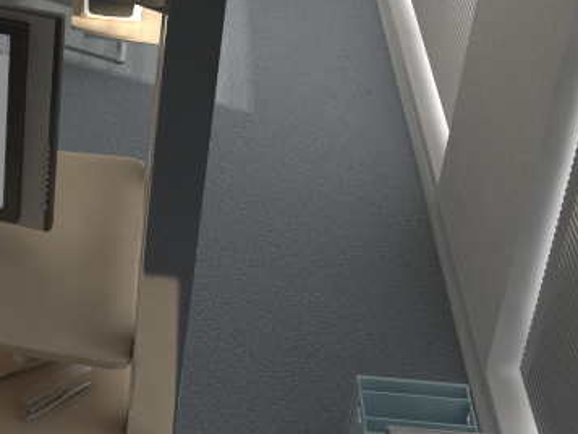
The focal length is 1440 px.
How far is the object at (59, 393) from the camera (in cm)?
219.9
